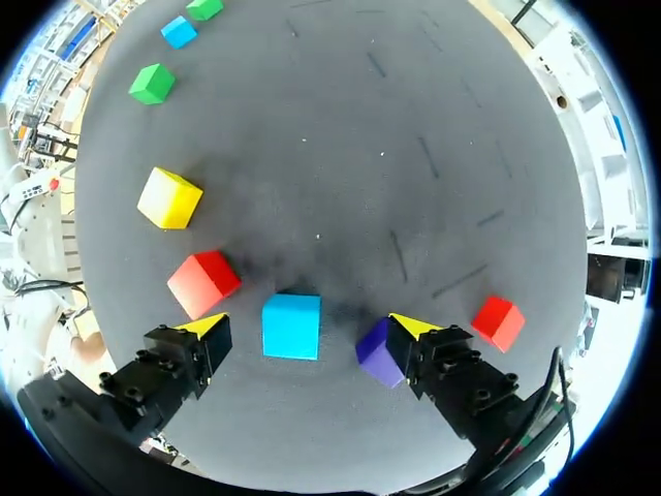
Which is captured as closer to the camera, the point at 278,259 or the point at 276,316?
the point at 276,316

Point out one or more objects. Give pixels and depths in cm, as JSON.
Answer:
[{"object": "purple cube", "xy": [379, 351], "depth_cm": 10.5}, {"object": "red cube", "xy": [202, 284], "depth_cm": 10.7}, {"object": "blue cube", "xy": [289, 327], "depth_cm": 10.4}]

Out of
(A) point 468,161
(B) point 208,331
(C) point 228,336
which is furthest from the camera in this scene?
(A) point 468,161

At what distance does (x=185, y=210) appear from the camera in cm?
12.7

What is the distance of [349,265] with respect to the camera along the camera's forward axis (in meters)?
0.13

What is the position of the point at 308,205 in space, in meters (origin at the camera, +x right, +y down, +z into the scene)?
(-0.005, -0.022, 0.133)

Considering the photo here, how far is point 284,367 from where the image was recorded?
139 millimetres

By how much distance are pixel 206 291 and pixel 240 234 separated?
0.04 m

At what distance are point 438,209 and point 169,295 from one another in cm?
20.9

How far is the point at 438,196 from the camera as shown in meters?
0.13

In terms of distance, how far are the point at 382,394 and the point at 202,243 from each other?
0.18m

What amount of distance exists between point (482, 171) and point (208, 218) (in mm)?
206

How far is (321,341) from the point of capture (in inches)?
5.37

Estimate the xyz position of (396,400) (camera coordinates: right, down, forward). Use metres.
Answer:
(0.066, 0.133, 0.137)

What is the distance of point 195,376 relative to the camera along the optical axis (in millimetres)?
60

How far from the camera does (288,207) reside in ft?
0.44

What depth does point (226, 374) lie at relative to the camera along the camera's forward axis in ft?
0.47
